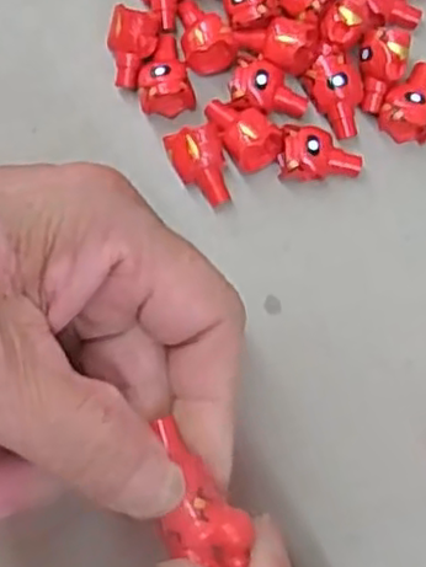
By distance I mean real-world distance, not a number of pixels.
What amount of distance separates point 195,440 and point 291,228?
0.079 metres

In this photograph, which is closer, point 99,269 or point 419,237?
point 99,269

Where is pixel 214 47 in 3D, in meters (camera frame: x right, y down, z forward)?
(0.000, -0.074, 0.246)

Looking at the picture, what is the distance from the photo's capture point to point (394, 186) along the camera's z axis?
0.251 metres

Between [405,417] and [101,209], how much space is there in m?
0.114

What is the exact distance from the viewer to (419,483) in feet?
0.774

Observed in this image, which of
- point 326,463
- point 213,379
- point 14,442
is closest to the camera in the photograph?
point 14,442

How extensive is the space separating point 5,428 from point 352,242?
0.122 meters

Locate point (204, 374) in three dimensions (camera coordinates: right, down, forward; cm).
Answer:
(-0.2, 2.2, 19.8)

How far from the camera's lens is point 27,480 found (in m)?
0.200

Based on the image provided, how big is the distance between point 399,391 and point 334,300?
0.032 meters

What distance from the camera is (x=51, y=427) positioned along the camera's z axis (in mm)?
174

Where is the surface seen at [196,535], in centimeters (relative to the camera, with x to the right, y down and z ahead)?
(-0.4, 5.6, 19.0)

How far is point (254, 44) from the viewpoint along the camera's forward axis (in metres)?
0.253

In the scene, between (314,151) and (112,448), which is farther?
(314,151)

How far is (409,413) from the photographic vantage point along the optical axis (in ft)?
0.787

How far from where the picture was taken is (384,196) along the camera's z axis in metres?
0.250

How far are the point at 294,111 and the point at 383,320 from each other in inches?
2.76

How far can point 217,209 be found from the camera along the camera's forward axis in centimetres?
25.2

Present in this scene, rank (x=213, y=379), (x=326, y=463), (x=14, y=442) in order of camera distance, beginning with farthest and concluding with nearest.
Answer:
(x=326, y=463)
(x=213, y=379)
(x=14, y=442)

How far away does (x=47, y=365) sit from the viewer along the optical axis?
0.177 meters

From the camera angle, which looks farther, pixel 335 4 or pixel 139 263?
pixel 335 4

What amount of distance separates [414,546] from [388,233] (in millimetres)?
89
